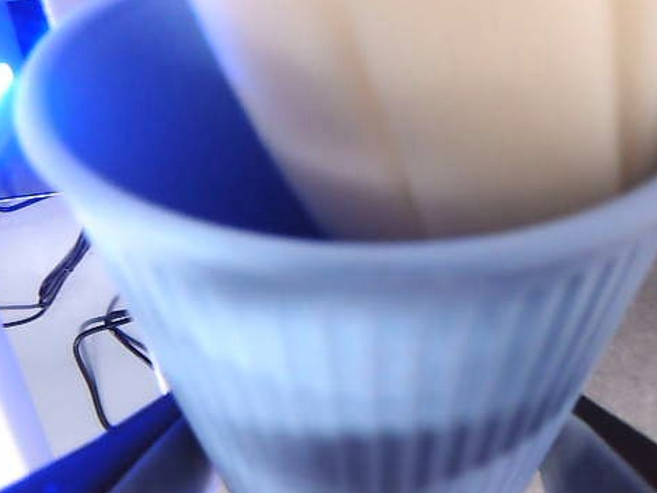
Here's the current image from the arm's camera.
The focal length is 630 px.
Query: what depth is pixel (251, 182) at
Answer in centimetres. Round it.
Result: 11 cm
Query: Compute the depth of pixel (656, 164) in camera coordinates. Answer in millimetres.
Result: 86 mm
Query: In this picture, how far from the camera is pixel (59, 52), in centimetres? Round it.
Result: 8 cm
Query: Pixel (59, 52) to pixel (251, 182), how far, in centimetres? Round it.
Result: 4 cm
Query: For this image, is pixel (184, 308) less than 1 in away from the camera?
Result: no
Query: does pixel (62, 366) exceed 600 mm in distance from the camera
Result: yes
